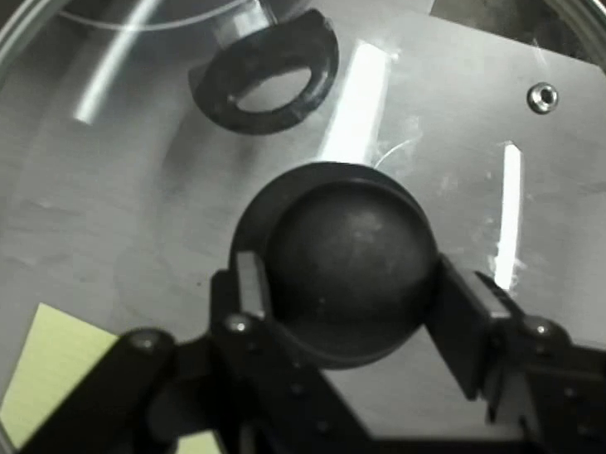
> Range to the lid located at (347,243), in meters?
About 0.154 meters.
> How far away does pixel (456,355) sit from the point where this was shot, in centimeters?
About 15.3 centimeters.
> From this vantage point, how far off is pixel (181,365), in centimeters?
About 11.7 centimeters.
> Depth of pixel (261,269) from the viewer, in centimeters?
About 15.5 centimeters.
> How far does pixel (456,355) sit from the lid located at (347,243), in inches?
About 1.5 inches.
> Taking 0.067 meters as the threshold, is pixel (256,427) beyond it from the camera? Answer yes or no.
Yes.
